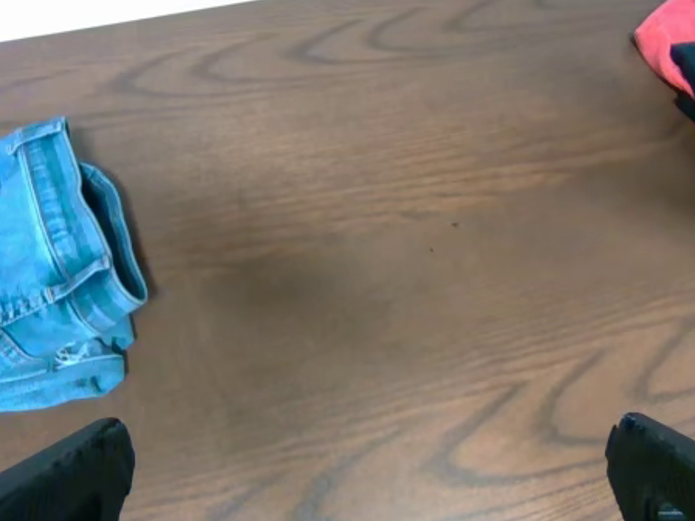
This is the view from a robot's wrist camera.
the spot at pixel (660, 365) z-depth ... 440 millimetres
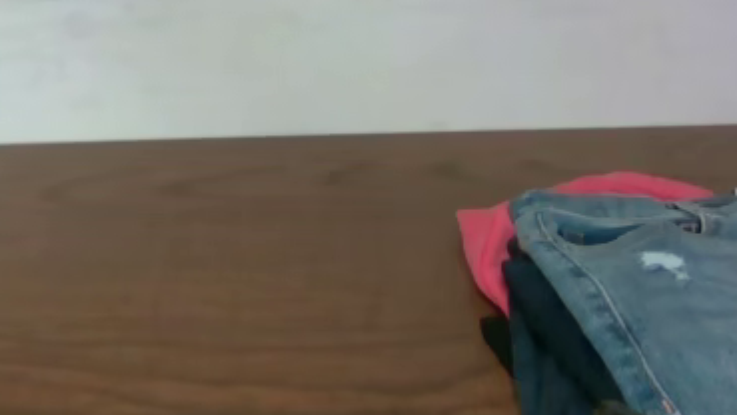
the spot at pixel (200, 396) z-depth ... 325 millimetres
